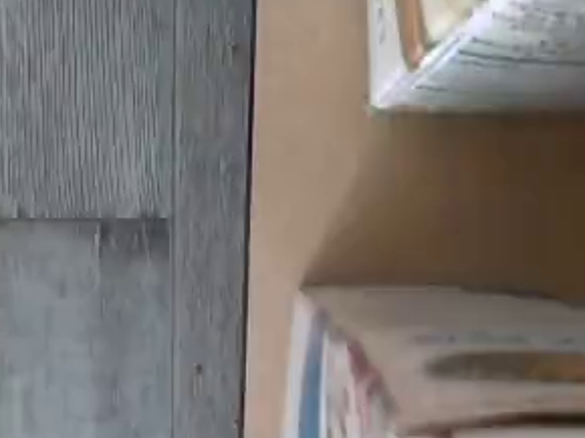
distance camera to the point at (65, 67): 38.0 cm
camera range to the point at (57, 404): 37.8 cm
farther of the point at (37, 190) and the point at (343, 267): the point at (37, 190)
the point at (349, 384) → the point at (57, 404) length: 24.0 cm
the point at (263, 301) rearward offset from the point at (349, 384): 14.8 cm
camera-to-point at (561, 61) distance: 19.0 cm
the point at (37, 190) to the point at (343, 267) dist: 12.3 cm
